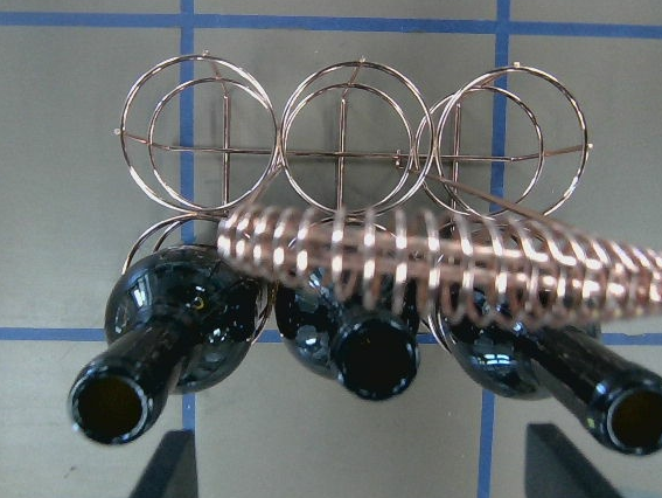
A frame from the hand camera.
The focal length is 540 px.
<question>Between pixel [280, 178] and pixel [411, 243], how far is it, in inches? Format: JSON</question>
<answer>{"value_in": 12.7}</answer>
<question>Tell me the distance from the viewpoint to pixel [597, 249]. [inches] Format: JSON</question>
<answer>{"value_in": 3.9}</answer>
<question>Can you see whether pixel [280, 178] or pixel [411, 243] is farther from the camera? Format: JSON</question>
<answer>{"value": "pixel [280, 178]"}</answer>
<question>Depth reading at pixel [4, 188], in inches? Format: JSON</question>
<answer>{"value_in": 15.9}</answer>
<question>what is distance of pixel [638, 413] to the camera
[inches] Format: JSON</question>
<answer>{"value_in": 6.8}</answer>
<question>is the camera less than 10 in away from pixel [436, 460]
Format: JSON</question>
<answer>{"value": false}</answer>
